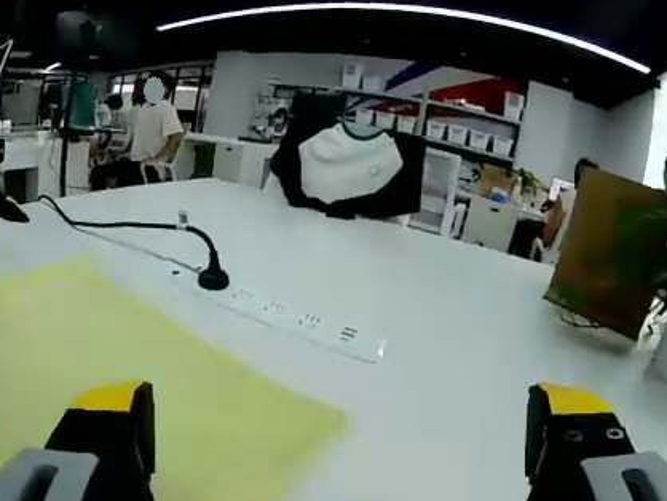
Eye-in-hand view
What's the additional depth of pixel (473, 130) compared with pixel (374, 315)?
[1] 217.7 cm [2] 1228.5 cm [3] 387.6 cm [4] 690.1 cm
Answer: [3]
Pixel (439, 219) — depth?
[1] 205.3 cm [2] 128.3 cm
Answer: [1]
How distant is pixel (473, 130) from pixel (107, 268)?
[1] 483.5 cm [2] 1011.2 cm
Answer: [1]
